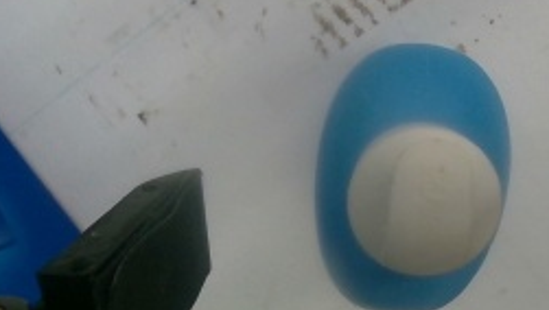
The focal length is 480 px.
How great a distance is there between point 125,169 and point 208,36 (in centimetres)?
9.9

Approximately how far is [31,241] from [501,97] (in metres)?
0.282

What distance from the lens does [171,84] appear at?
300 mm

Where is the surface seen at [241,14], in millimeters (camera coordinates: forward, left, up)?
(285, 18, 82)

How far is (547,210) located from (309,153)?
0.495 ft

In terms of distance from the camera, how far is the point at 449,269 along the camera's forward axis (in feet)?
0.316

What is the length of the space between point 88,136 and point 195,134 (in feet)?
0.223

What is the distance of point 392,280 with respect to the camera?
0.392ft

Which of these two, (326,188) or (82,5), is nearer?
(326,188)

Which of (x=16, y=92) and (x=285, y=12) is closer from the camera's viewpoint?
(x=285, y=12)

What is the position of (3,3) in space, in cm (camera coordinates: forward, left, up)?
(31.2, 16.0, 9.1)

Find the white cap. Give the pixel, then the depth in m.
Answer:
[425, 197], 0.088 m

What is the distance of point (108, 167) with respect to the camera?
12.50 inches

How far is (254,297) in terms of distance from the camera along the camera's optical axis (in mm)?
315

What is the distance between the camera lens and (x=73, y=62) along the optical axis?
310 mm

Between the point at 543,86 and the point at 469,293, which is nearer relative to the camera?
the point at 543,86

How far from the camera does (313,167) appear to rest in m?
0.292

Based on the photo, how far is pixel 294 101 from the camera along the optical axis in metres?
0.288
